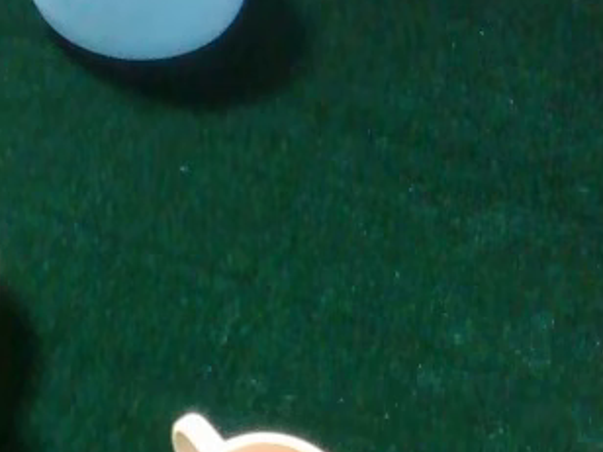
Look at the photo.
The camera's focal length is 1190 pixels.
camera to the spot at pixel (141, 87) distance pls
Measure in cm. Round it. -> 55 cm from the camera.
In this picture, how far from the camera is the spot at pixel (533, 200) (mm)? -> 536 mm, roughly.
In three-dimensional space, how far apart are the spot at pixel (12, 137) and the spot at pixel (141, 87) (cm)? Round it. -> About 7 cm apart.
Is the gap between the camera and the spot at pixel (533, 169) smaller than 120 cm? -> Yes
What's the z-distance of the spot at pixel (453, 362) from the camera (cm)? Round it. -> 47 cm or so.
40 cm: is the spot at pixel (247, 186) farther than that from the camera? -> Yes
